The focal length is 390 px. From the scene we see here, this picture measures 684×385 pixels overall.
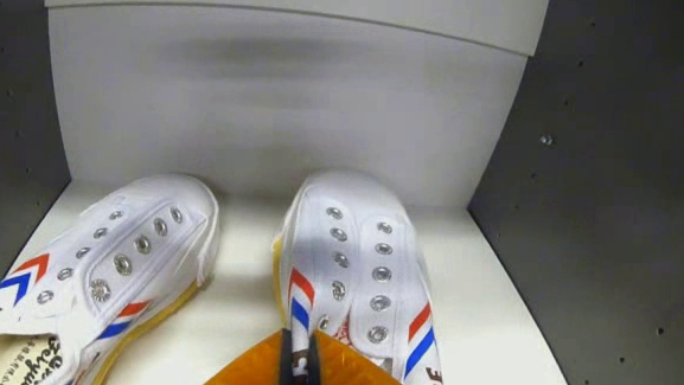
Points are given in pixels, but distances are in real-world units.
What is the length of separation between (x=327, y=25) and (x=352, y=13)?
1.8cm

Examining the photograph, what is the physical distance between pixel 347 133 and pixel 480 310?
170mm

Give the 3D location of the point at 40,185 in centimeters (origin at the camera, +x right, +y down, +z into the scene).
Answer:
(-21.5, -0.3, 21.8)

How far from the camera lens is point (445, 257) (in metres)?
0.285

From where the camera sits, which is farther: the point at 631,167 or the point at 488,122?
the point at 488,122

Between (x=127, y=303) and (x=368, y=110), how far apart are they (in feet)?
0.668

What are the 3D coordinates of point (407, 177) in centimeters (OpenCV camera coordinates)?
(5.2, -1.4, 30.7)

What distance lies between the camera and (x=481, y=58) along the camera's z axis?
0.247m

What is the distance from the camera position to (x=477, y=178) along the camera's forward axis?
1.043ft

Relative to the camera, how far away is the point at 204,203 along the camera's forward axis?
223 mm

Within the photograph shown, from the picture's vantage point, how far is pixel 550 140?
23.5cm

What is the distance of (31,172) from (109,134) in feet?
0.225

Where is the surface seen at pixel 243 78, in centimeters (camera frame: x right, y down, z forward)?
(-6.3, -8.5, 23.7)

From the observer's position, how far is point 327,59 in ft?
0.776

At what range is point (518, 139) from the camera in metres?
0.270

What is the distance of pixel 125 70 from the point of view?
0.218 metres

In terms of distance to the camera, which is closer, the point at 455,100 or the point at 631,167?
the point at 631,167

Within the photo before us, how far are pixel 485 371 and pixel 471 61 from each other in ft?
0.760

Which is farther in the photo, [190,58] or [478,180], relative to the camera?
[478,180]

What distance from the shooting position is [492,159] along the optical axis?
30.3 cm

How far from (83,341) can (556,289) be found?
25.9 centimetres
